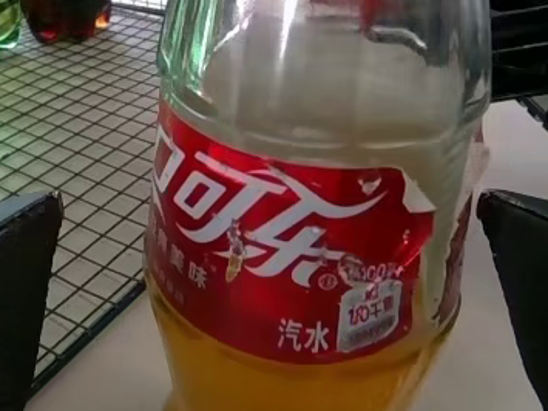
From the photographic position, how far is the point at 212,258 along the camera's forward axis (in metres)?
0.098

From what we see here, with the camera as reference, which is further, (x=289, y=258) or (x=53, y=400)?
(x=53, y=400)

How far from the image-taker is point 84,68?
360 mm

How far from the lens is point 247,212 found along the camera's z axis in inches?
3.53

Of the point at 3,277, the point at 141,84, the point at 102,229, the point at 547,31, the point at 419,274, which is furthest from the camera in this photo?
the point at 141,84

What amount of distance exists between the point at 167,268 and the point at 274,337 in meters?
0.022

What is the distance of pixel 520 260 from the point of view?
0.308 feet

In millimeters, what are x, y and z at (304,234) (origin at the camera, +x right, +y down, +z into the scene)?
(4, 4, 90)

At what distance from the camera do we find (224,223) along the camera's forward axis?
9.3 cm

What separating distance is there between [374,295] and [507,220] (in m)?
0.024

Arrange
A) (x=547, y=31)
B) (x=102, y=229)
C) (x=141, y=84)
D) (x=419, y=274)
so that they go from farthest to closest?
(x=141, y=84)
(x=102, y=229)
(x=547, y=31)
(x=419, y=274)

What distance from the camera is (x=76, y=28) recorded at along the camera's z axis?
393 millimetres

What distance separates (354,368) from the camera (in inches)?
4.07

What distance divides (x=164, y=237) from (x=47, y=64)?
11.83 inches

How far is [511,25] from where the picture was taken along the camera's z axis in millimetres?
163

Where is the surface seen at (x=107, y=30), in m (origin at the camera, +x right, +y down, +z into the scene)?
(-0.117, -0.123, 0.414)

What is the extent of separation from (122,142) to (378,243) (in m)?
0.217

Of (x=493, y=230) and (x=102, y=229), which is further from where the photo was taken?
(x=102, y=229)

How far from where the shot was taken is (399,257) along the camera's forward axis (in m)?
0.096

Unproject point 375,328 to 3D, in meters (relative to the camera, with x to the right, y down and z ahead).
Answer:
(0.016, 0.020, 0.101)

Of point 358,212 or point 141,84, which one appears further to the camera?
point 141,84

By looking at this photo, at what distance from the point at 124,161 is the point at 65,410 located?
13.1cm

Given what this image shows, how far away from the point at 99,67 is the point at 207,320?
294mm
